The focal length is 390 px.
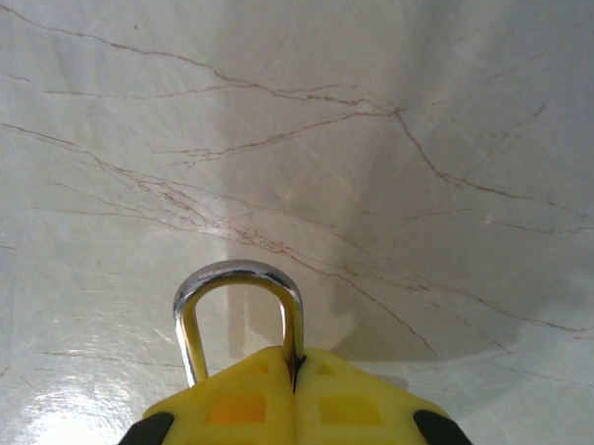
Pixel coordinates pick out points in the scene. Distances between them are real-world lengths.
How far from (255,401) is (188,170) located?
0.157 feet

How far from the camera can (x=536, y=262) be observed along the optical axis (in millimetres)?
78

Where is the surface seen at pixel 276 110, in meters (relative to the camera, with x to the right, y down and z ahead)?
(-0.004, -0.021, 0.073)

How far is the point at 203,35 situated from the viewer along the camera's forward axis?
0.069m

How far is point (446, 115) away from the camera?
69 millimetres

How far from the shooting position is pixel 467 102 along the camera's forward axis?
6.7cm

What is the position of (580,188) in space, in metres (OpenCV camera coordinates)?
(0.052, -0.006, 0.071)

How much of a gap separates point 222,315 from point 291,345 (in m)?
0.022

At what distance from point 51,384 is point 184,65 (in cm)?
11.2

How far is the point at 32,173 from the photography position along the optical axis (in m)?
0.087

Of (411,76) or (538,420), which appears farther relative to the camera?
(538,420)

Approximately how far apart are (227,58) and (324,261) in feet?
0.150

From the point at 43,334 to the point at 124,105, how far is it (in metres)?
0.078

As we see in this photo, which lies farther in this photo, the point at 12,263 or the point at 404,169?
the point at 12,263

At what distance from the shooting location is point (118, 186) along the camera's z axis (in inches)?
3.35

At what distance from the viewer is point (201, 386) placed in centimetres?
7.2

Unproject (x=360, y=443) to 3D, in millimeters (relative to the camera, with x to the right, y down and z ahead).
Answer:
(10, 34, 58)

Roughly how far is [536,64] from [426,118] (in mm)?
18

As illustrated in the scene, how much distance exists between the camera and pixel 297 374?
78mm

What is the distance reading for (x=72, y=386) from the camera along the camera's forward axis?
0.120 metres

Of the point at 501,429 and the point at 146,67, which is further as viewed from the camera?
the point at 501,429
